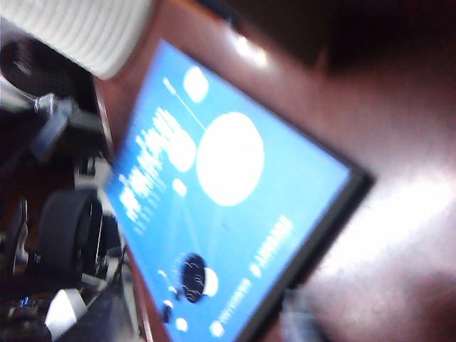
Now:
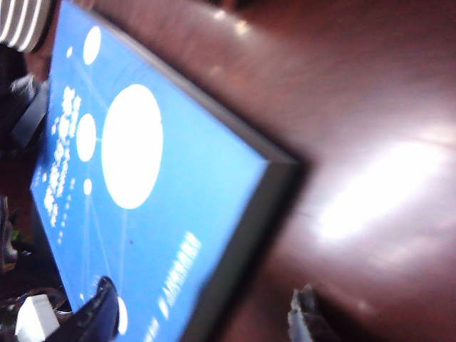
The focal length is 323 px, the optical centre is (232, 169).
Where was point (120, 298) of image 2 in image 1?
[209, 268]
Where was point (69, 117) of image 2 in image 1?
[159, 132]
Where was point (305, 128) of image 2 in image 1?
[370, 153]
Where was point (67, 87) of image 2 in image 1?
[158, 108]
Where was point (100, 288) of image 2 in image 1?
[185, 262]
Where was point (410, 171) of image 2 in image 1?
[443, 183]
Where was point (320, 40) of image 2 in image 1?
[385, 98]
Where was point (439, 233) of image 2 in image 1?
out of view
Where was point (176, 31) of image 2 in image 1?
[263, 76]
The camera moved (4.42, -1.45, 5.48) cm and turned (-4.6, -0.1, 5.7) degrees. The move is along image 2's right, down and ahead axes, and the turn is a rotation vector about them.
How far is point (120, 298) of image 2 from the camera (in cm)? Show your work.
Match in image 1: (209, 268)
Lens distortion: small
Without the rotation = (209, 268) rotated by (4.6, 0.1, -5.7) degrees = (219, 242)
Shift in x = 219 - 120 = 99 px
Pixels from centre = 219 - 232 = -13 px
Depth = (focal length * move right - pixels from centre * move ahead) / shift = (323 * 4.42 - (-13) * 5.48) / 99 = (1427.66 - (-71.24)) / 99 = 1498.9 / 99 = 15.1 cm
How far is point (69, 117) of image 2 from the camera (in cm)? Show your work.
Match in image 1: (159, 132)
Lens distortion: small
Without the rotation = (159, 132) rotated by (4.6, 0.1, -5.7) degrees = (154, 113)
Shift in x = 154 - 69 = 85 px
Pixels from centre = 154 - 232 = -78 px
Depth = (focal length * move right - pixels from centre * move ahead) / shift = (323 * 4.42 - (-78) * 5.48) / 85 = (1427.66 - (-427.44)) / 85 = 1855.1 / 85 = 21.8 cm
